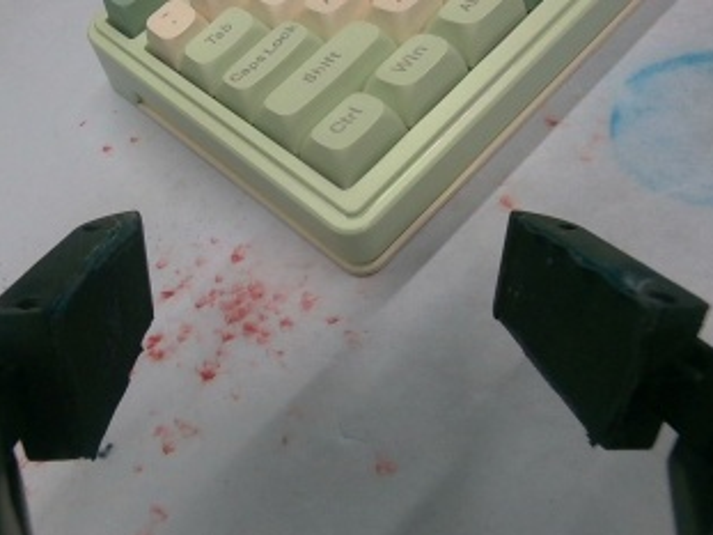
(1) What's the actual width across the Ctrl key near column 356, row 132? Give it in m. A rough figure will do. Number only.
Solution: 0.02
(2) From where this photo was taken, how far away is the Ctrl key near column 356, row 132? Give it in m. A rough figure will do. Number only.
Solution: 0.12
